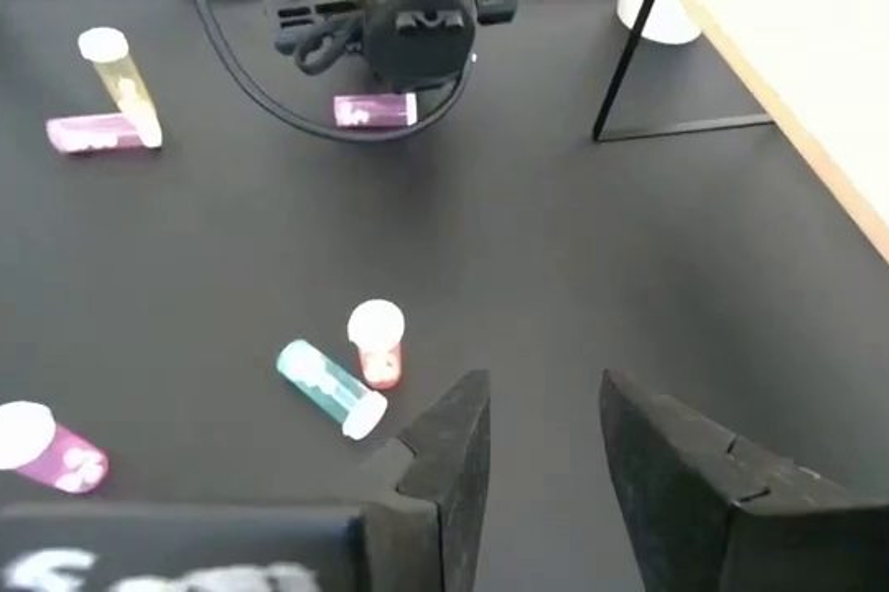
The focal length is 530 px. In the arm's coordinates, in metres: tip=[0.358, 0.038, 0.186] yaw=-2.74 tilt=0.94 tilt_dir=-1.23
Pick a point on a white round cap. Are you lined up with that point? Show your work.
White round cap: at (13, 433)
Spot straight below the gripper: (477, 543)
Gap right in the image ≈ -0.198 m
Gap up in the image ≈ 0.028 m
Image right, in the arm's axes = (cos(yaw), sin(yaw)) = (cos(-2.74), sin(-2.74)) = (-0.920, -0.391)
Image up, in the arm's axes = (-sin(yaw), cos(yaw)) = (0.391, -0.920)
Move = gap right × image right + gap up × image up = -0.198 × (-0.920, -0.391) + 0.028 × (0.391, -0.920) = (0.193, 0.052) m
Target = tip + move = (0.358, 0.038) + (0.193, 0.052) = (0.551, 0.090) m
Distance to move = √(0.193² + 0.052²) = 0.200 m
Lined up (within 0.02 m)? 0.200 ≥ 0.02, so no
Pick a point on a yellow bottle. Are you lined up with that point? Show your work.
Yellow bottle: at (101, 41)
Spot straight below the gripper: (477, 543)
Gap right in the image ≈ -0.264 m
Gap up in the image ≈ 0.290 m
Image right, in the arm's axes = (cos(yaw), sin(yaw)) = (cos(-2.74), sin(-2.74)) = (-0.920, -0.391)
Image up, in the arm's axes = (-sin(yaw), cos(yaw)) = (0.391, -0.920)
Move = gap right × image right + gap up × image up = -0.264 × (-0.920, -0.391) + 0.290 × (0.391, -0.920) = (0.356, -0.164) m
Target = tip + move = (0.358, 0.038) + (0.356, -0.164) = (0.714, -0.126) m
Distance to move = √(0.356² + (-0.164)²) = 0.392 m
Lined up (within 0.02 m)? 0.392 ≥ 0.02, so no
